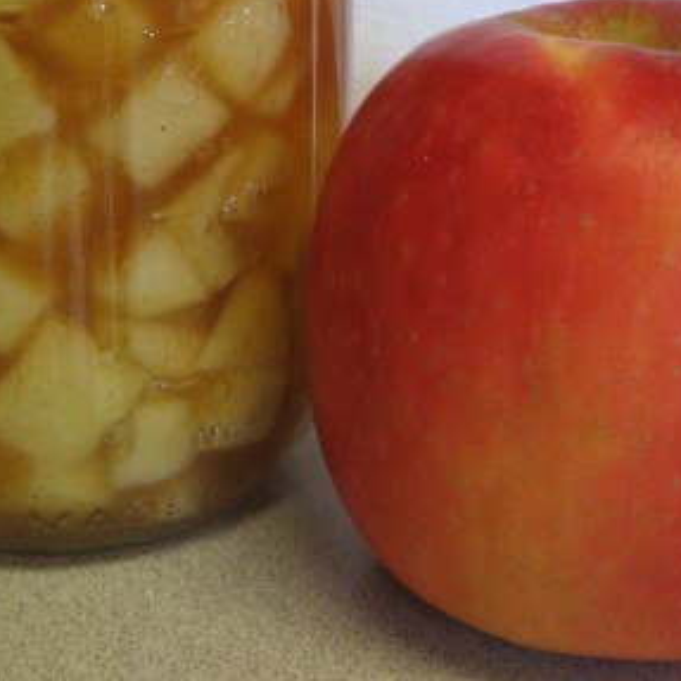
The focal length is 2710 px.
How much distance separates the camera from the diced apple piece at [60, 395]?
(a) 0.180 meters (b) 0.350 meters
b

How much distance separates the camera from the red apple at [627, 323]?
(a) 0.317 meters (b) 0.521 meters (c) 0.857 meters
a

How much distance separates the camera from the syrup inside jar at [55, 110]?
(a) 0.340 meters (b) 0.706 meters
a

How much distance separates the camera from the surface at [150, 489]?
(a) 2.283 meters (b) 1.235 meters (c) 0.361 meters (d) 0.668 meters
c

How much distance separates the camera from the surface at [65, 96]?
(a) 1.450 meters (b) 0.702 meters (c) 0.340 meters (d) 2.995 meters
c

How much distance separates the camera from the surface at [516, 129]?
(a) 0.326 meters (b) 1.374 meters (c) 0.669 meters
a

